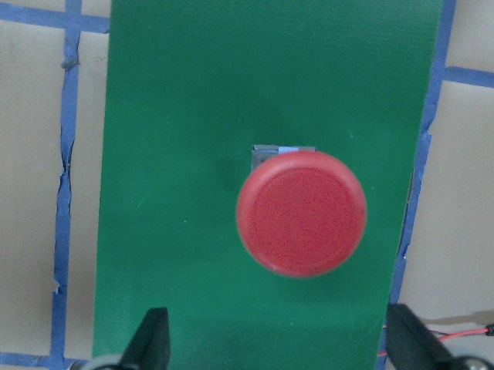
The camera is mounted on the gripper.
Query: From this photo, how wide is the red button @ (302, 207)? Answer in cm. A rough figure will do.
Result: Around 4 cm, I'd say.
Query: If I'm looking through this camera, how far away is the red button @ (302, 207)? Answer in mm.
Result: I'd say 118 mm.
